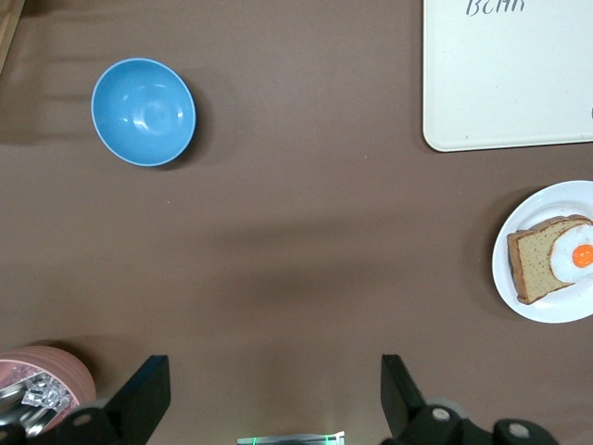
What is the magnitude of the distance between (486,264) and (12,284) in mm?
759

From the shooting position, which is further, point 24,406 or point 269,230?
point 24,406

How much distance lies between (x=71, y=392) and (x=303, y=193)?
447 mm

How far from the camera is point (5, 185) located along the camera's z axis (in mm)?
534

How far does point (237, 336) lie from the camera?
59.3 cm

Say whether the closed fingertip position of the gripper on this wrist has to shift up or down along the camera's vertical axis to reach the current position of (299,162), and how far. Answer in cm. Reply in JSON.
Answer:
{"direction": "up", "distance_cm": 15.6}

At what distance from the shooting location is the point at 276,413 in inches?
24.73

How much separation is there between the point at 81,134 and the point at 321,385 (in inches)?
21.63

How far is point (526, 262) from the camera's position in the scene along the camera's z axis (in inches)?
20.86

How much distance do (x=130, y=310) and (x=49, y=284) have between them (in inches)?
5.24

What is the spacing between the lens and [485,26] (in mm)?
486

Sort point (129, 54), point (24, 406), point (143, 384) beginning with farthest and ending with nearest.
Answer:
point (24, 406)
point (129, 54)
point (143, 384)

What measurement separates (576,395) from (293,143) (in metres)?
0.653

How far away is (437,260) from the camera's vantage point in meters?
0.565

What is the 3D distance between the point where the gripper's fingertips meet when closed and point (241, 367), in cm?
48.5

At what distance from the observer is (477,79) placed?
19.73 inches

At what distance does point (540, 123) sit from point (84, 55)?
0.654 metres

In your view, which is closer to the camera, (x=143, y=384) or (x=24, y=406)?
(x=143, y=384)

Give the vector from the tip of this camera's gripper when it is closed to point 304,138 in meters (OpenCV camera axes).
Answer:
(0.017, -0.190, 0.356)

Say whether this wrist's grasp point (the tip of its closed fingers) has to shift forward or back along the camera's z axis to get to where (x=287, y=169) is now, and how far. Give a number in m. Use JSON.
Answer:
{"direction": "forward", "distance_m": 0.366}

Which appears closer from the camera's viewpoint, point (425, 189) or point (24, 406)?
point (425, 189)

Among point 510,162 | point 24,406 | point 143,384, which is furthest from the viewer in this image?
point 24,406

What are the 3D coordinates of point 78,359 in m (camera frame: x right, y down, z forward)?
(-0.367, 0.220, 0.590)

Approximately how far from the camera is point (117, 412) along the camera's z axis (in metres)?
0.113

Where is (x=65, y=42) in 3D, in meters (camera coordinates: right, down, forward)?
(-0.323, -0.254, 0.491)

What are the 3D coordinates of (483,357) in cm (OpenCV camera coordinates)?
(31.2, 22.2, 60.5)

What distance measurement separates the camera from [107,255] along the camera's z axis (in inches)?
22.05
